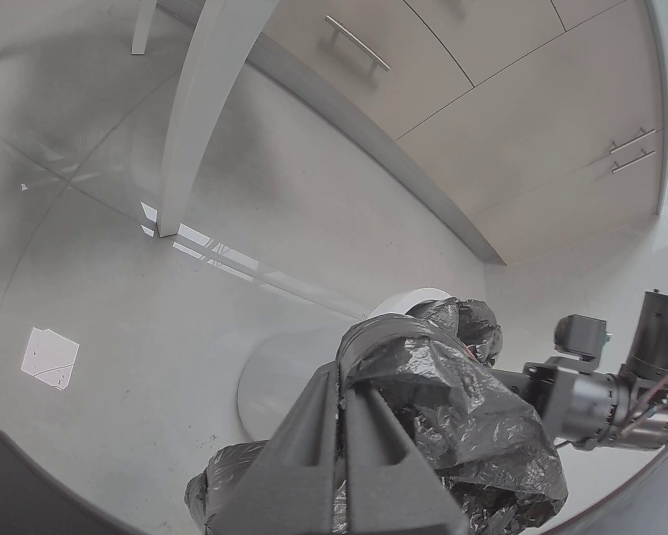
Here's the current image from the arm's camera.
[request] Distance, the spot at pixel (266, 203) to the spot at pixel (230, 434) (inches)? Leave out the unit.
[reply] 14.2
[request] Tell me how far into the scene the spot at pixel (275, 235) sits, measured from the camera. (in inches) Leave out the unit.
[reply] 16.4
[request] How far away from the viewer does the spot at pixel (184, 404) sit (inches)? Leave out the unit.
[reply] 10.5
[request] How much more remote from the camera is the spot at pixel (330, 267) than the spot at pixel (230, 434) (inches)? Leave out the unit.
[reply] 7.3
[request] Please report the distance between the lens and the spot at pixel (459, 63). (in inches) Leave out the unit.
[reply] 13.9
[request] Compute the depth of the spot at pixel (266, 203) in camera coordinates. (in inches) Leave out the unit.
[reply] 16.5
